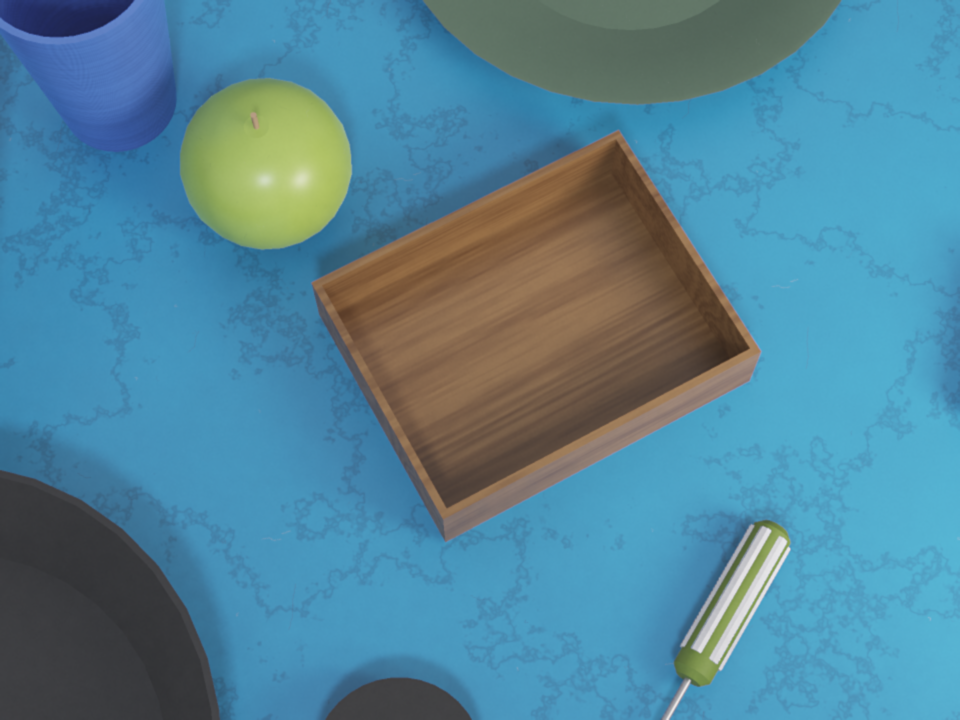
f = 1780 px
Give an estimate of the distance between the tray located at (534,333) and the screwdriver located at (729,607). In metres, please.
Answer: 0.146 m.
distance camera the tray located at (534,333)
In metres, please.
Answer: 0.772 m.
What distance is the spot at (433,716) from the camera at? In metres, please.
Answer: 0.698 m.
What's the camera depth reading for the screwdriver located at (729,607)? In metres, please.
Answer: 0.714 m.
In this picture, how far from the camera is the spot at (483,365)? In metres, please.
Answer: 0.767 m.
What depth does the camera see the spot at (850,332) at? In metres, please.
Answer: 0.774 m.
